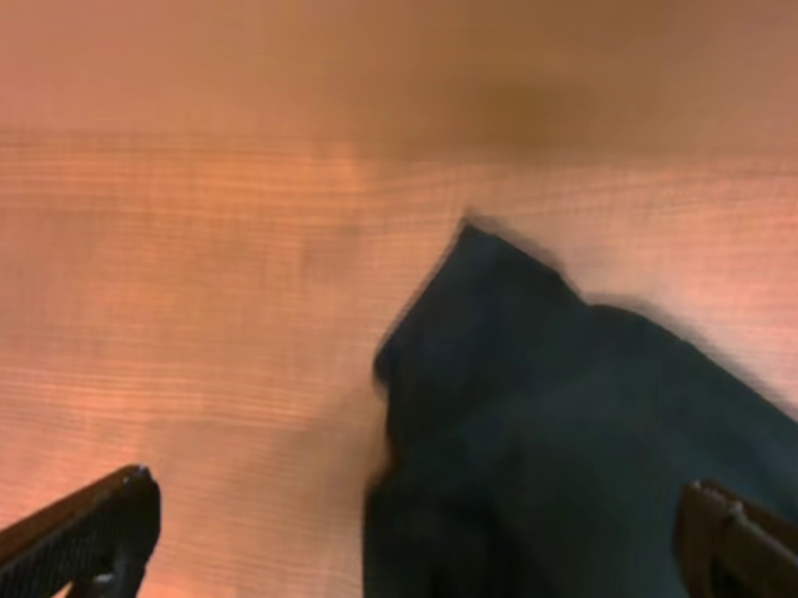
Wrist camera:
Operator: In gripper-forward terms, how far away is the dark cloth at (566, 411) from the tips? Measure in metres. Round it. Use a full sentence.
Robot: The approach depth from the fingertips to the dark cloth at (566, 411) is about 0.14 m.
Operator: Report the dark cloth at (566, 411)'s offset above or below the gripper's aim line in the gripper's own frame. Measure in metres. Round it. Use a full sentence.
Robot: In the gripper frame, the vertical correction needed to align with the dark cloth at (566, 411) is 0.08 m down.
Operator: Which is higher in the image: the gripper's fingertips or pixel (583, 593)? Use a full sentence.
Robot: The gripper's fingertips are higher in the image.
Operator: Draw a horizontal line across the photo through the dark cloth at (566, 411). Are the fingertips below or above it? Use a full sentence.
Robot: The fingertips appear below the dark cloth at (566, 411) in the photo.
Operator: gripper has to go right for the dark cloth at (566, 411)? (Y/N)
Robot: Y
